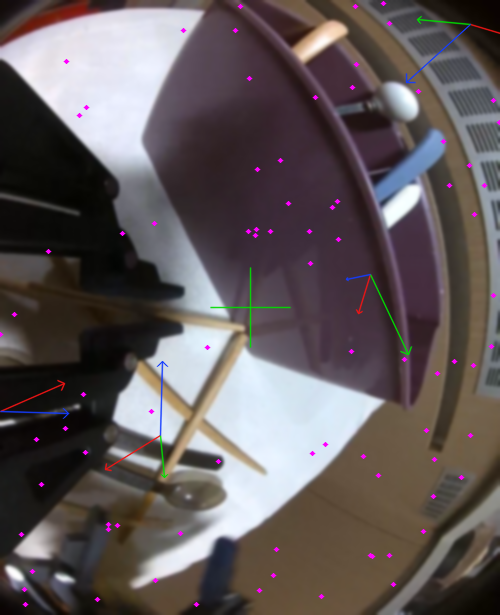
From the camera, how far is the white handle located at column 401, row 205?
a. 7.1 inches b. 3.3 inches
b.
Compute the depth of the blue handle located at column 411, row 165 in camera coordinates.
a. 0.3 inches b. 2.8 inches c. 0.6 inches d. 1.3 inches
b.
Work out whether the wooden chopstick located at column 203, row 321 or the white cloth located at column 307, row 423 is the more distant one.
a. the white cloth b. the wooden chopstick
a.
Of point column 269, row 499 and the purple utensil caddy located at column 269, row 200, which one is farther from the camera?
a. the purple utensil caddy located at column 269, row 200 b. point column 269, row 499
b.
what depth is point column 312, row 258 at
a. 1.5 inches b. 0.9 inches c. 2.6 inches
c.
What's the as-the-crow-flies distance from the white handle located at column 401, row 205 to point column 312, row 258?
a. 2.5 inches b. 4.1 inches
a.
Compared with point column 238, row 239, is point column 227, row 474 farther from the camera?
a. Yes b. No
a.
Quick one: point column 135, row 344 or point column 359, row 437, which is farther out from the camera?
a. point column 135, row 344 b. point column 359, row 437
b.
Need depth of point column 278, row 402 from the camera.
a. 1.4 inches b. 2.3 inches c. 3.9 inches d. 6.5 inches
d.
